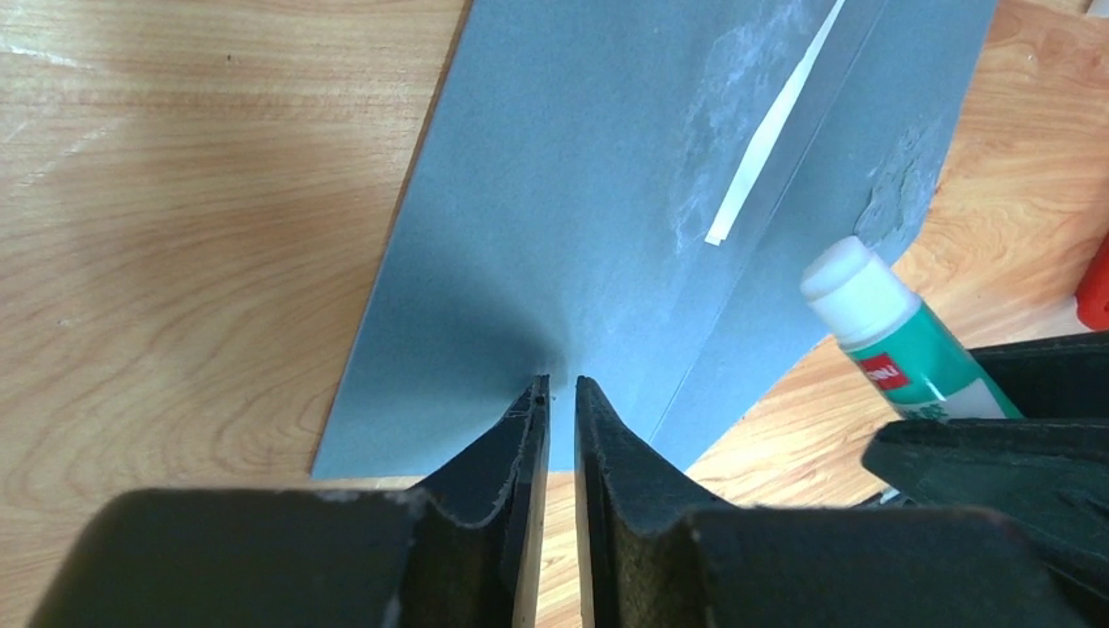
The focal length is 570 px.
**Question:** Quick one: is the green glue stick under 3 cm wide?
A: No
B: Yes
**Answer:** B: Yes

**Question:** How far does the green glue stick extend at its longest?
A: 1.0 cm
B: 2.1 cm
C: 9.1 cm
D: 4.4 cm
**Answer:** D: 4.4 cm

